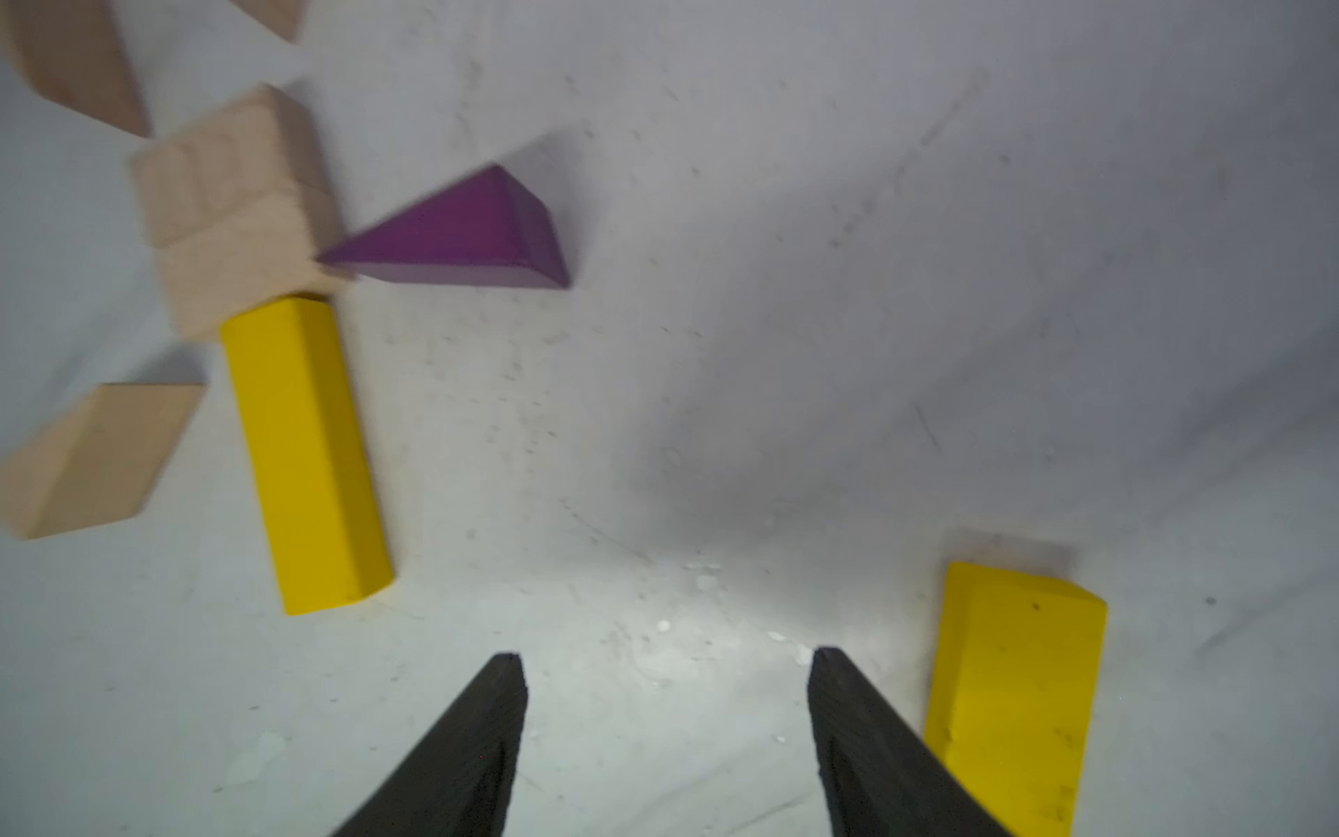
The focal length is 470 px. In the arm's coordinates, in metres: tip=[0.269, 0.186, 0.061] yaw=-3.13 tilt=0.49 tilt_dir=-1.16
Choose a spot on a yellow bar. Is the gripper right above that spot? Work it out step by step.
Yellow bar: at (281, 344)
Going straight down, the gripper lands at: (696, 590)
Gap right in the picture ≈ -0.132 m
Gap up in the picture ≈ 0.069 m
Picture right, in the arm's axes = (cos(yaw), sin(yaw)) = (cos(-3.13), sin(-3.13)) = (-1.000, -0.012)
Picture up, in the arm's axes = (-sin(yaw), cos(yaw)) = (0.012, -1.000)
Move = gap right × picture right + gap up × picture up = -0.132 × (-1.000, -0.012) + 0.069 × (0.012, -1.000) = (0.133, -0.067) m
Goal = tip + move = (0.269, 0.186) + (0.133, -0.067) = (0.402, 0.119) m
Distance to move = √(0.133² + (-0.067)²) = 0.149 m
Lined up (within 0.02 m)? 0.149 ≥ 0.02, so no
